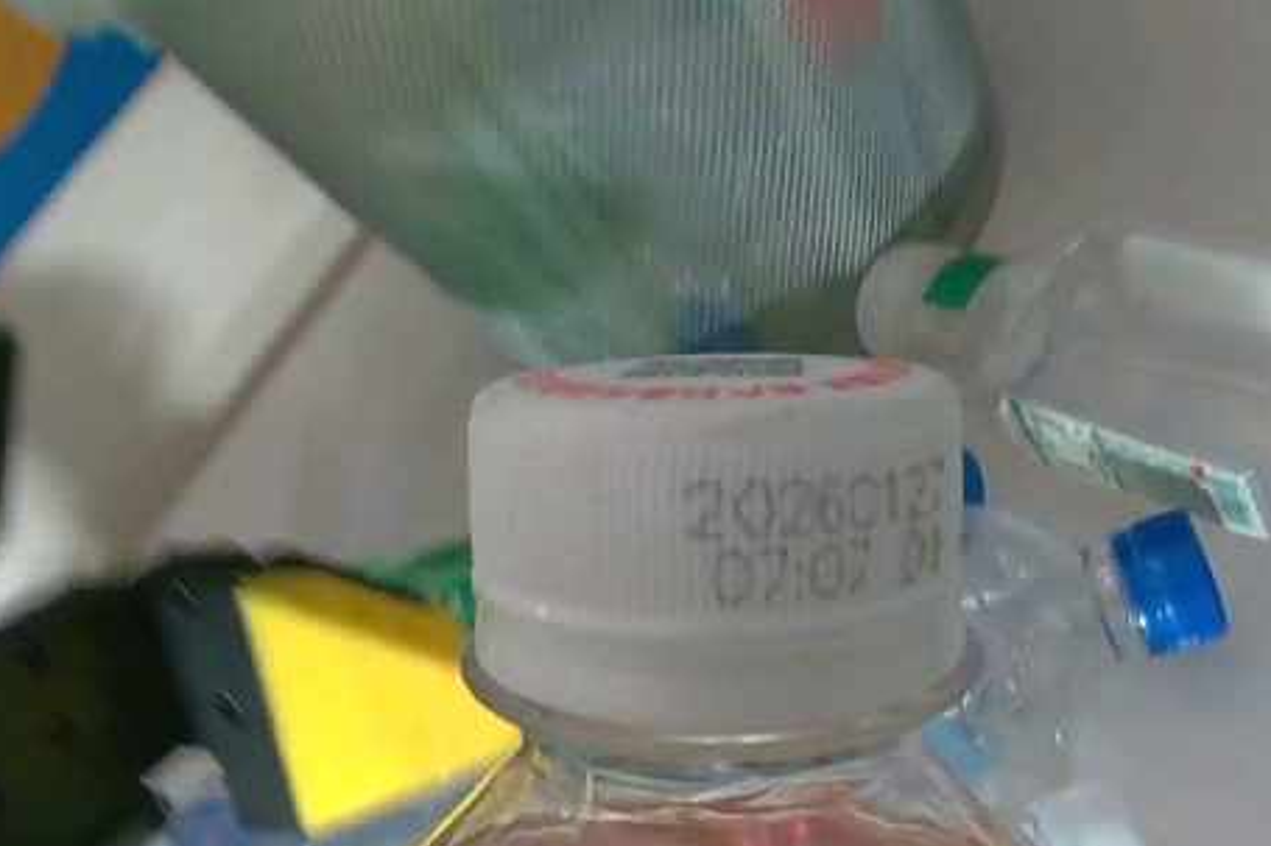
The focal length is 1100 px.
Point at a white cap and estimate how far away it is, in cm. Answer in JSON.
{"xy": [713, 537], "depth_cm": 6.6}
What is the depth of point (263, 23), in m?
0.268
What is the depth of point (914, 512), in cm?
7.0
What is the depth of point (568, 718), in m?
0.072
